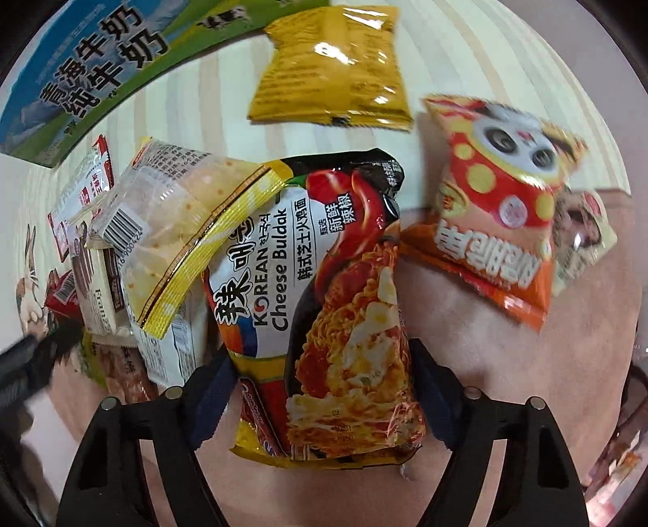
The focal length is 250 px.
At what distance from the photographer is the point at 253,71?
0.170 meters

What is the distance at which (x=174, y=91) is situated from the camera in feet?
0.620

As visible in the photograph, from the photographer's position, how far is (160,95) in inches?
7.60

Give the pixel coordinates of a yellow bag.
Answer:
(335, 65)

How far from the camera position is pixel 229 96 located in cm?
17.6

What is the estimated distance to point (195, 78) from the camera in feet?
0.602

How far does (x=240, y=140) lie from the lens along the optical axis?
0.174m

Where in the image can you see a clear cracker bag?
(177, 226)

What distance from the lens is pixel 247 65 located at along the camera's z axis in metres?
0.171

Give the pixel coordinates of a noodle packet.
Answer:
[324,307]
